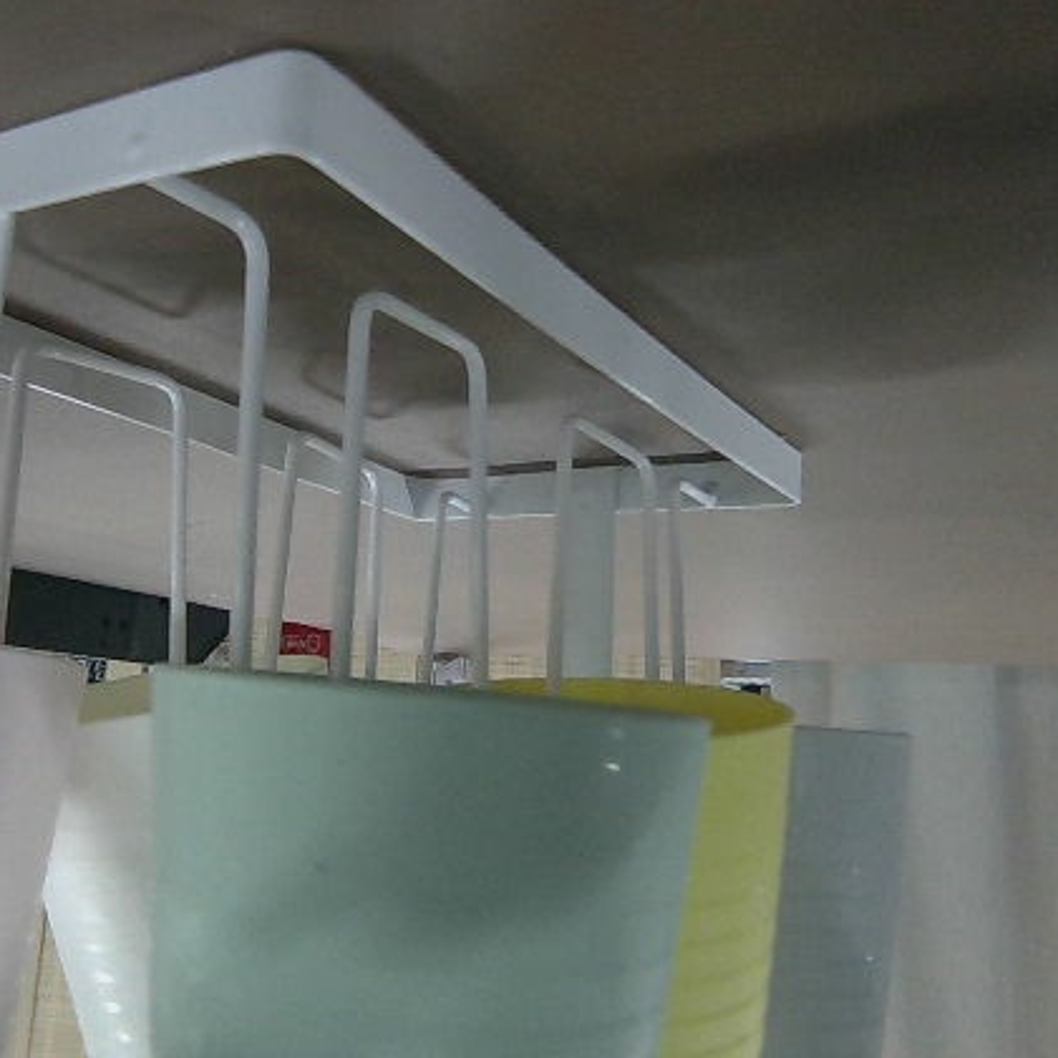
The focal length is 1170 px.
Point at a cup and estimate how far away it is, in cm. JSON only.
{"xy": [406, 870], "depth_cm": 12.5}
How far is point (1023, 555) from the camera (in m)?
0.443
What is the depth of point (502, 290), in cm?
18.9
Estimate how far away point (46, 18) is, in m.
0.149
